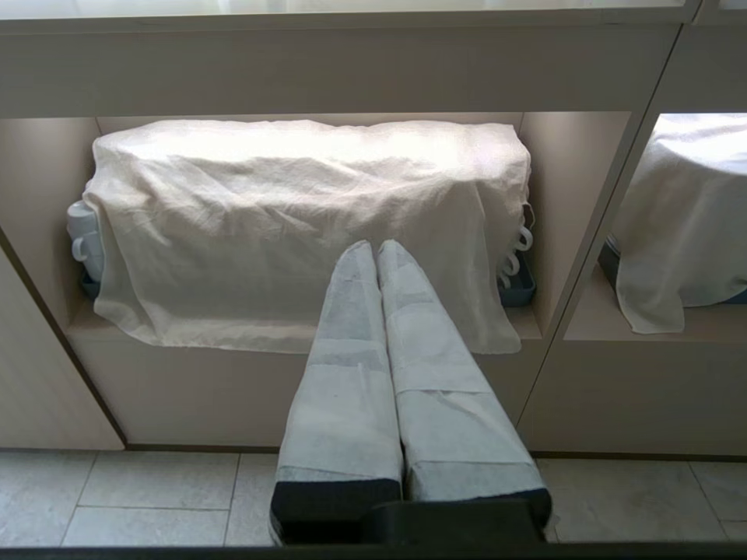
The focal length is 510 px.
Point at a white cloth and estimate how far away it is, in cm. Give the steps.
Pixel: (299, 225)
Endpoints: (101, 236), (518, 237)
Span in the image = sqrt((518 - 101)^2 + (237 - 236)^2) = 417 px
True span: about 67.7 cm
Distance = focal length * true span / span in the image = 510 * 67.7 / 417 = 82.8 cm
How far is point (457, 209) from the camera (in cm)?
78.1
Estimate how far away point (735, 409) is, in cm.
94.8
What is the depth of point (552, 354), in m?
0.856
